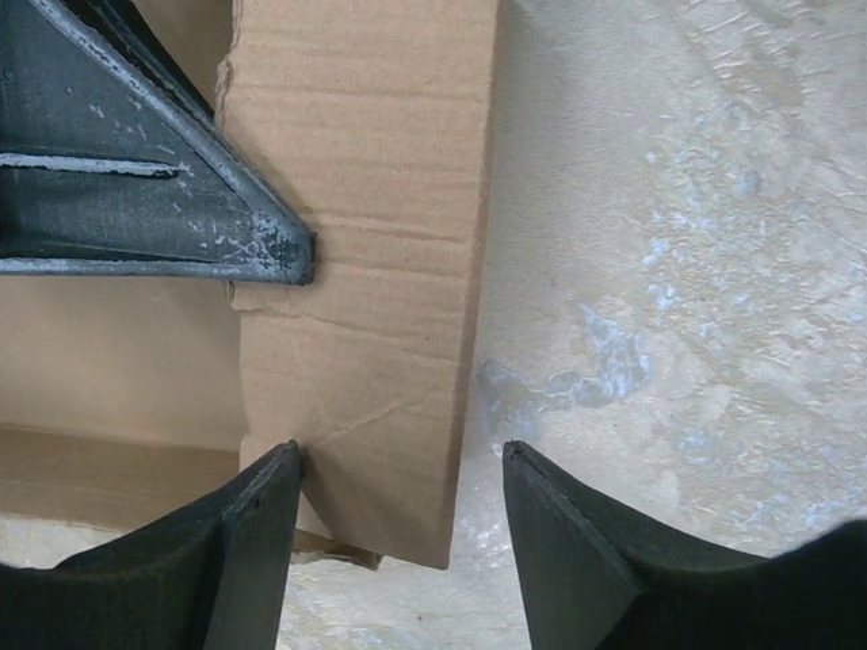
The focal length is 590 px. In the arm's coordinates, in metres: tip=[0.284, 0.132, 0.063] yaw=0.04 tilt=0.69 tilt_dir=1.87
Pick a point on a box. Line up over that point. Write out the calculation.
Box: pixel (42, 398)
Where the gripper would land: (403, 437)
Gap right in the image ≈ -0.163 m
Gap up in the image ≈ -0.014 m (measured parallel to the ground, though from here the point appears above the landing spot)
Image right, in the arm's axes = (cos(yaw), sin(yaw)) = (cos(0.04), sin(0.04)) = (0.999, 0.040)
Image up, in the arm's axes = (-sin(yaw), cos(yaw)) = (-0.040, 0.999)
Move = gap right × image right + gap up × image up = -0.163 × (0.999, 0.040) + (-0.014) × (-0.040, 0.999) = (-0.162, -0.021) m
Target = tip + move = (0.284, 0.132) + (-0.162, -0.021) = (0.122, 0.111) m
Length of the move = √((-0.162)² + (-0.021)²) = 0.163 m
Lined up before the move (within 0.02 m)? 0.163 ≥ 0.02, so no
